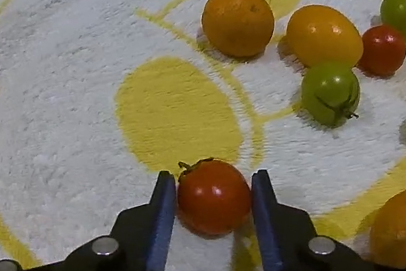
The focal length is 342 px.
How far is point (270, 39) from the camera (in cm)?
18.3
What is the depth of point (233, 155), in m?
0.146
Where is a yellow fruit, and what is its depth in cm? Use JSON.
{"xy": [323, 35], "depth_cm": 16.5}
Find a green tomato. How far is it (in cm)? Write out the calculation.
Position in the image: (329, 93)
Opposite edges: (329, 127), (331, 61)
Apparent span = sqrt((331 - 329)^2 + (127 - 61)^2) = 66 px
Physical span: about 3.0 cm
Distance = focal length * physical span / apparent span = 342 * 3.0 / 66 = 15.5 cm
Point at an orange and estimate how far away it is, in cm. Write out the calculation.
Position in the image: (238, 21)
Opposite edges: (206, 2), (269, 40)
Apparent span = sqrt((269 - 206)^2 + (40 - 2)^2) = 74 px
Physical span: about 3.9 cm
Distance = focal length * physical span / apparent span = 342 * 3.9 / 74 = 18.0 cm
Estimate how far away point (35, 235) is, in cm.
11.4
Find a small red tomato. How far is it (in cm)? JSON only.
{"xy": [384, 49], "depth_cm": 17.3}
